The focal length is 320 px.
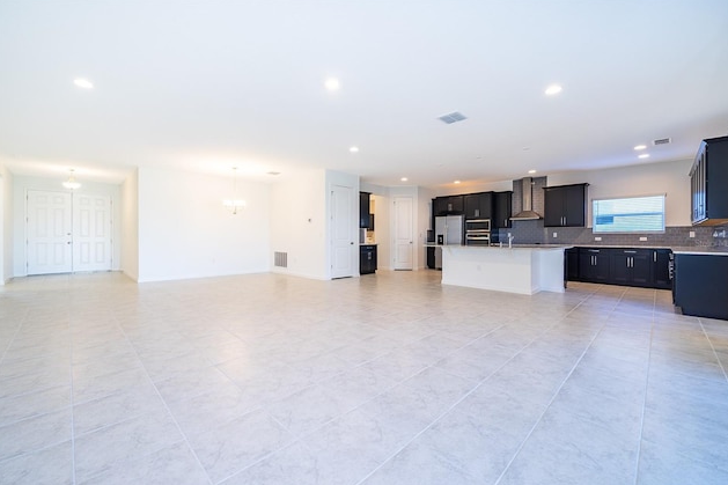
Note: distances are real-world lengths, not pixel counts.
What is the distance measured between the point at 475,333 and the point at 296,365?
81.5 inches

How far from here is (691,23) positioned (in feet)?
8.03

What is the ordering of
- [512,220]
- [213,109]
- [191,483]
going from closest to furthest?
[191,483]
[213,109]
[512,220]

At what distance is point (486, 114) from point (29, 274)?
12.2 m

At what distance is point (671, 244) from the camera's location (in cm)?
704

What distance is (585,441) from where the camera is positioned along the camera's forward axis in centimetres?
176

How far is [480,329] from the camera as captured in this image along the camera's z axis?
12.6 feet

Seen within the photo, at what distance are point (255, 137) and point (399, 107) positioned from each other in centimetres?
255

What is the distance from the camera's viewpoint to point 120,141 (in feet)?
18.0

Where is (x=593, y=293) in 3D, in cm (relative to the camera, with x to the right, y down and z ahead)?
(461, 103, 634)

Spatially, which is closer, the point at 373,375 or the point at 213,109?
the point at 373,375

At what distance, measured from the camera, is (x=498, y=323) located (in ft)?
13.4

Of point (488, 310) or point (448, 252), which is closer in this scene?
point (488, 310)

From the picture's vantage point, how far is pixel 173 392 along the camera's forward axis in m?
2.30

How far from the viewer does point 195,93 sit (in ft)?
11.9

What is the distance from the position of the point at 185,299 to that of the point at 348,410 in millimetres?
4694

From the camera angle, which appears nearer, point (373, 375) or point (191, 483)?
point (191, 483)

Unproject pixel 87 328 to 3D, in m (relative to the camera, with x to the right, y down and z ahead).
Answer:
(-3.39, 1.05, 3.90)

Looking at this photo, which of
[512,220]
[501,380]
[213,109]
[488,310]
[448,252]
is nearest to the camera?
[501,380]

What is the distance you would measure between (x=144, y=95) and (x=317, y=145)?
2.67 m

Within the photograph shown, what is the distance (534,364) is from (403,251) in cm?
798

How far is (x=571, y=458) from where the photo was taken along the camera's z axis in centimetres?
162

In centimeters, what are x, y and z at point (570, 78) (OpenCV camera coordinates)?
(212, -169, 326)
